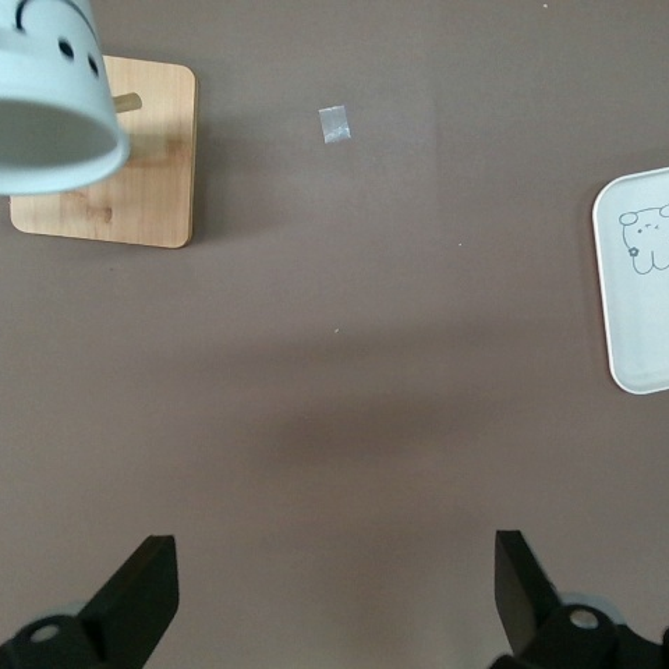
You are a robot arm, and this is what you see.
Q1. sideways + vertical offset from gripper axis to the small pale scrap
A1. Left: 27 millimeters and up: 236 millimeters.

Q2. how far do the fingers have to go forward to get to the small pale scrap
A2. 351 millimeters.

